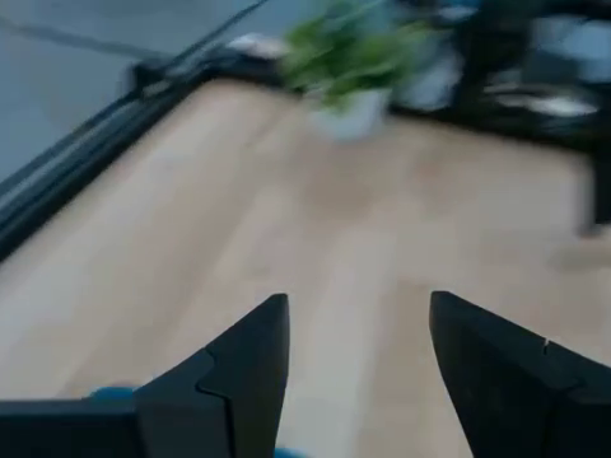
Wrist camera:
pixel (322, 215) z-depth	39.4 cm.
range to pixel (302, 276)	34.0 cm.
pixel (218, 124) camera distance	49.8 cm.
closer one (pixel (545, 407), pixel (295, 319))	Pixel (545, 407).
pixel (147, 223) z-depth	37.2 cm.
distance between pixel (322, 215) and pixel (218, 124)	19.5 cm.
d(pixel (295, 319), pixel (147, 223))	16.5 cm.
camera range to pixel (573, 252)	38.0 cm.
